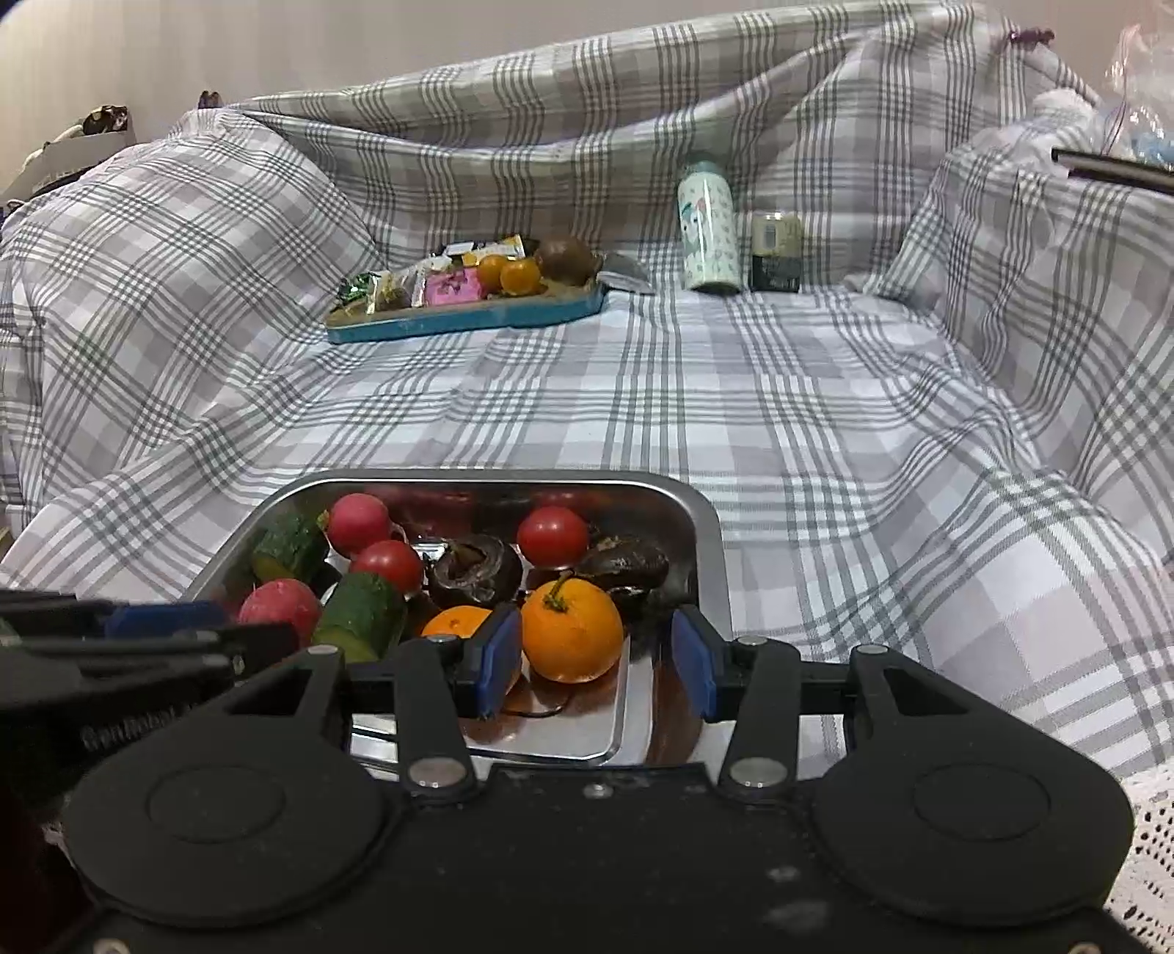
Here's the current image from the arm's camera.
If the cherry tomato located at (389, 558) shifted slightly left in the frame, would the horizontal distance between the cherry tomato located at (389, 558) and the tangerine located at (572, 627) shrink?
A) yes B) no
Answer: B
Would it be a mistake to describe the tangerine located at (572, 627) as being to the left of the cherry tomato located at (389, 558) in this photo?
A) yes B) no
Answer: A
